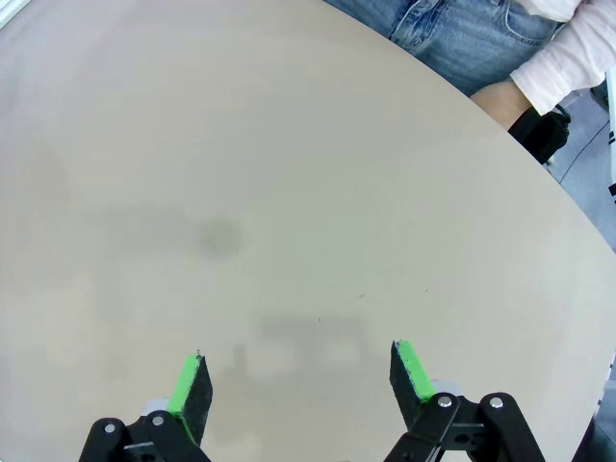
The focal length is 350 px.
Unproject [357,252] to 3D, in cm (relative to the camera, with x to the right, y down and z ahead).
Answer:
(3.8, 1.2, 27.2)

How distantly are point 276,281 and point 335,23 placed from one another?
259mm

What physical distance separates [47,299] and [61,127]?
0.150 meters

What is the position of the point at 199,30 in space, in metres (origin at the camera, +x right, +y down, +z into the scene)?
(-0.104, -0.197, 0.280)

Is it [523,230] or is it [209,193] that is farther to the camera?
[523,230]

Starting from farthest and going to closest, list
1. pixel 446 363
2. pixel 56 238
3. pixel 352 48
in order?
pixel 352 48
pixel 446 363
pixel 56 238

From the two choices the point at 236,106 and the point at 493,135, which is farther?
the point at 493,135

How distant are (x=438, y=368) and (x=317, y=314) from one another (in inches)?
4.62

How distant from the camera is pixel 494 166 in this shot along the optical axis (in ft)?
1.020

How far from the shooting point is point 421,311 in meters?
0.274

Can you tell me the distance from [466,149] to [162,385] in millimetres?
337

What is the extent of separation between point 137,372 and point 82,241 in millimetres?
111

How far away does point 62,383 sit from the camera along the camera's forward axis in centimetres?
21.4

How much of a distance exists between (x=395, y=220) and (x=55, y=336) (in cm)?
29.6

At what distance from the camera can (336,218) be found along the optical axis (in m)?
0.273

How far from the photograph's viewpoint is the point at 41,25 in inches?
9.92

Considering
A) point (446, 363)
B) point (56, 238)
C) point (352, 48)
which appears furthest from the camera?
point (352, 48)

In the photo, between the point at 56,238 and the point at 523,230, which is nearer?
the point at 56,238

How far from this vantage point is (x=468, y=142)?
309mm

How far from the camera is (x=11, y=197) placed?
8.92 inches

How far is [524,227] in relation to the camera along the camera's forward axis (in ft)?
1.008

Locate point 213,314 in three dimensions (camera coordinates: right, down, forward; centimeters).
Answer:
(-7.0, 5.6, 24.6)

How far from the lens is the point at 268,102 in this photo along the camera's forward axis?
279mm
